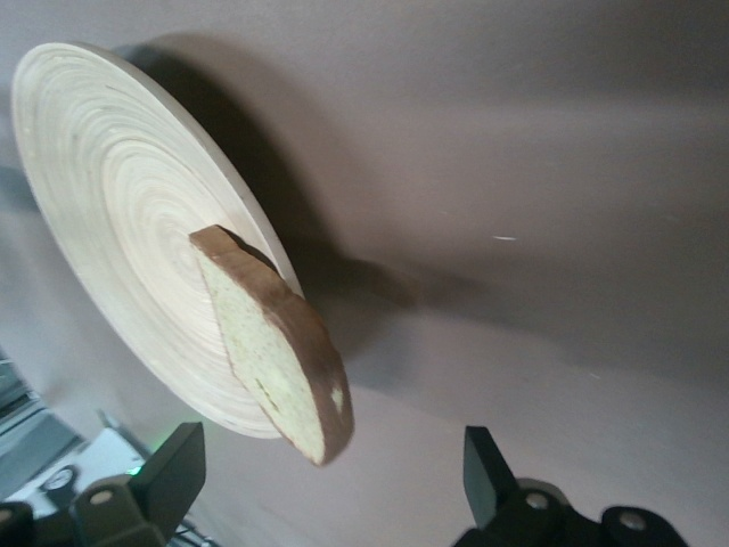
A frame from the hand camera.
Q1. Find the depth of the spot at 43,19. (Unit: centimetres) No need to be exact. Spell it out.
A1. thirty-one centimetres

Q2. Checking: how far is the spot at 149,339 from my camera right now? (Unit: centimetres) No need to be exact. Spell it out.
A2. forty-three centimetres

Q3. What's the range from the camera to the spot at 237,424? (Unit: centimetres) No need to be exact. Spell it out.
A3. thirty-seven centimetres

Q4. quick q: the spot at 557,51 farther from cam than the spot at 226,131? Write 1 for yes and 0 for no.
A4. 0

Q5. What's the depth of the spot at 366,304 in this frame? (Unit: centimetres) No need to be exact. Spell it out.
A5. twenty-seven centimetres

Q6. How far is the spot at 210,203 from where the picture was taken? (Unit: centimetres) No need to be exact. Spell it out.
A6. twenty-eight centimetres

